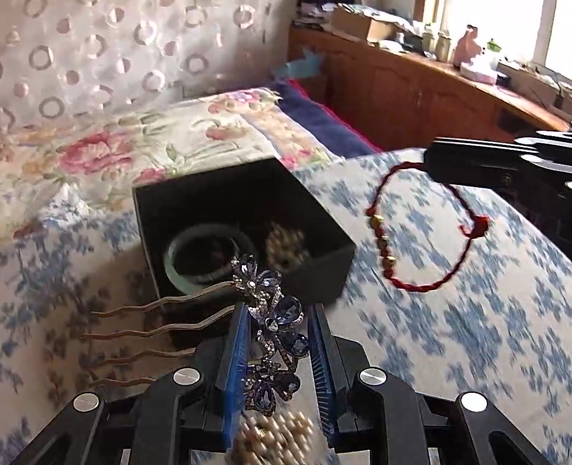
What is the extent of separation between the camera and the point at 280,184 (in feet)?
0.94

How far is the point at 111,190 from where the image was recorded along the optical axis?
801 millimetres

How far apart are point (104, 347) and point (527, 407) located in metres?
0.31

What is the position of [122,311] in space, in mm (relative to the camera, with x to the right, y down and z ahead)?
(-121, 59, 223)

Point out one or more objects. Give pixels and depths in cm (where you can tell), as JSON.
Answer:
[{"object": "bed", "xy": [470, 327], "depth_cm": 23.2}, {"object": "box", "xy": [322, 262], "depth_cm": 20.1}, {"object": "comb", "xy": [276, 327], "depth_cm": 11.5}, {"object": "red bracelet", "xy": [421, 236]}]

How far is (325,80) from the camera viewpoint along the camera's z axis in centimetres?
183.1

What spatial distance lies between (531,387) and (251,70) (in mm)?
2242

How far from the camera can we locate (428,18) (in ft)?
5.12

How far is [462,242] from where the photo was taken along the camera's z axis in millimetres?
309

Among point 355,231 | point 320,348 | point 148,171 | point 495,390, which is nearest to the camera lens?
point 320,348

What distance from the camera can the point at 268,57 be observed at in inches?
80.15

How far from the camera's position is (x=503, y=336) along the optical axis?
224mm

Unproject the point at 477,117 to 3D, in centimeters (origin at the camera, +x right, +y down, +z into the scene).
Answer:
(78.3, -46.5, 113.9)

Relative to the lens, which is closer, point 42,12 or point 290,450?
point 290,450

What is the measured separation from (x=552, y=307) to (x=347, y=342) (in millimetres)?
292

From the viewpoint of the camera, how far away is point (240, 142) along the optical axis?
3.407 ft

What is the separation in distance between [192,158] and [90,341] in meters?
0.83

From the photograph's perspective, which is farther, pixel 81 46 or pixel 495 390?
pixel 81 46
